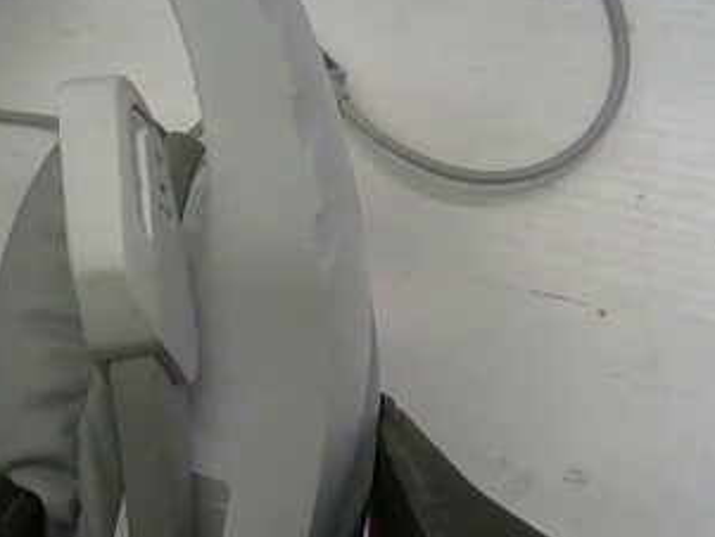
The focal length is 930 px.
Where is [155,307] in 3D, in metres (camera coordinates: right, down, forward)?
(-0.020, 0.004, 0.091)

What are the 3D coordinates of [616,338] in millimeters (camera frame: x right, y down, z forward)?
(74, 20, 273)

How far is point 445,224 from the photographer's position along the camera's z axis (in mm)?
291

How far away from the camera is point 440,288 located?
0.289 m

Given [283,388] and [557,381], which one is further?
[557,381]

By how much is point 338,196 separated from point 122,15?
0.253 m

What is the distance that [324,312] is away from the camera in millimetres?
104

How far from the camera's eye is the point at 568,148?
0.924ft

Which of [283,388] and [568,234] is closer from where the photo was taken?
[283,388]

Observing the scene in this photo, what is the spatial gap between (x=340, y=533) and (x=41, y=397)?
0.040 metres

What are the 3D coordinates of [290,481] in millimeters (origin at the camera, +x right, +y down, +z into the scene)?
(-7, 24, 102)

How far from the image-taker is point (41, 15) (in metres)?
0.344

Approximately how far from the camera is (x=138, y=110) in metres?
0.097

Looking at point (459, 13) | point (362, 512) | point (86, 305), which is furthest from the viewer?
point (459, 13)

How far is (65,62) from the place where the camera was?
1.110ft

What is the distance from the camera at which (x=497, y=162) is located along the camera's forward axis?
0.288 metres

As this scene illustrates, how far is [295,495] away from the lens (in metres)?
0.103

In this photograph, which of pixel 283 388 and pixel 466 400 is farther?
pixel 466 400

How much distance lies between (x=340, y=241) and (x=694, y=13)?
206mm

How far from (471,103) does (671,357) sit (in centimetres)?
9.6

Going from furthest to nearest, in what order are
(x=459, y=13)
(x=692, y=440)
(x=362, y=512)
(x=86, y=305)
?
(x=459, y=13), (x=692, y=440), (x=362, y=512), (x=86, y=305)

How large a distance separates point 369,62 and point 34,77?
130mm

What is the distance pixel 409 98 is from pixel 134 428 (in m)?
0.219
